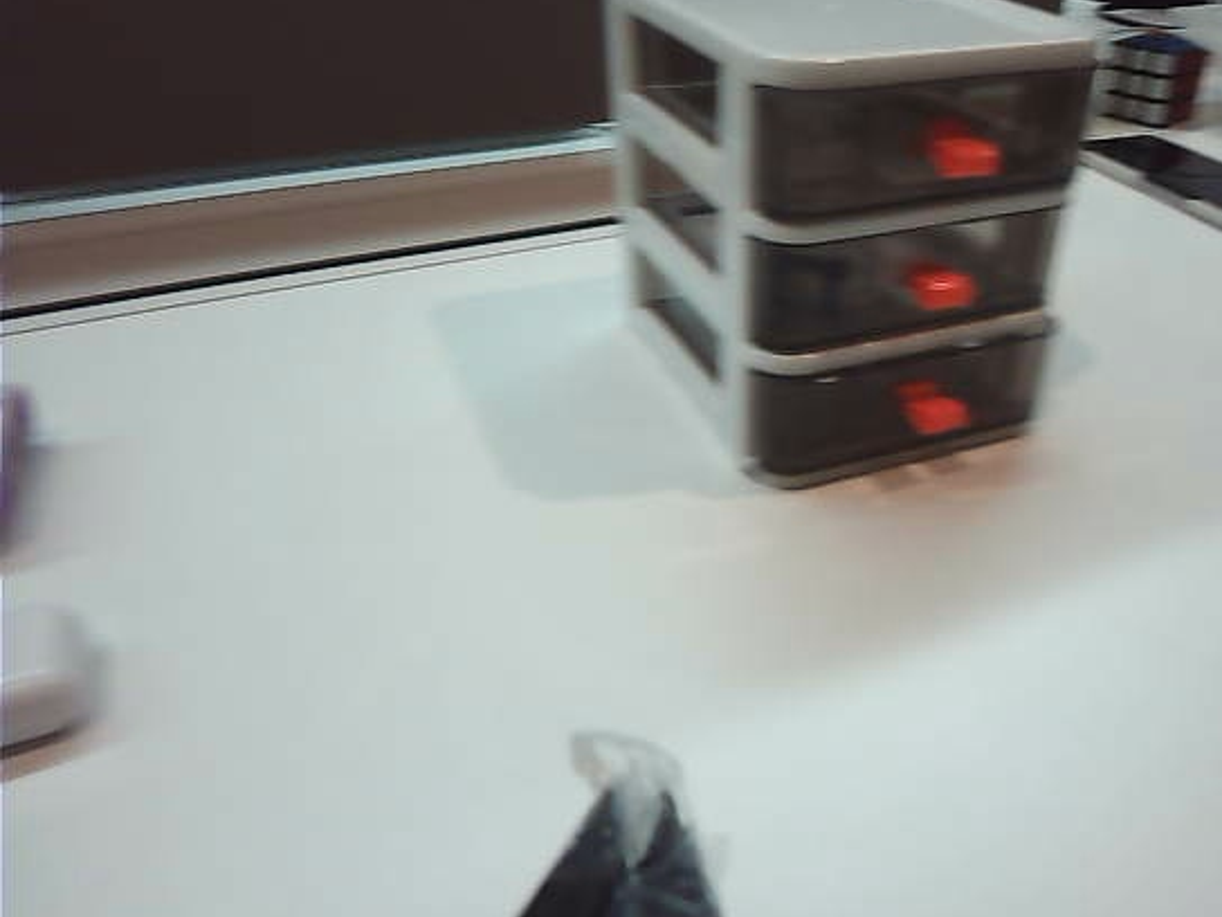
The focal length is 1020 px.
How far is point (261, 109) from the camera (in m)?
0.625
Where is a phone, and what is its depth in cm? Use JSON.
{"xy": [1198, 178], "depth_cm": 69.4}
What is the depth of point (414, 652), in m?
0.310
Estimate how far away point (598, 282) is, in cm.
54.7
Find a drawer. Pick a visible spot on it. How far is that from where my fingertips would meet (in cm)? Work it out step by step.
Where the fingertips would meet: at (638, 829), depth ≈ 9.5 cm
Drawer: at (854, 153), depth ≈ 32.8 cm
Forward = object depth − fingertip depth = 32.8 − 9.5 = 23.3 cm
Right of the fingertips ≈ 4.7 cm
Down from the fingertips ≈ -12.4 cm
Straight-line distance = √(forward² + right² + down²) = √(23.3² + 4.7² + (-12.4)²) = 26.8 cm
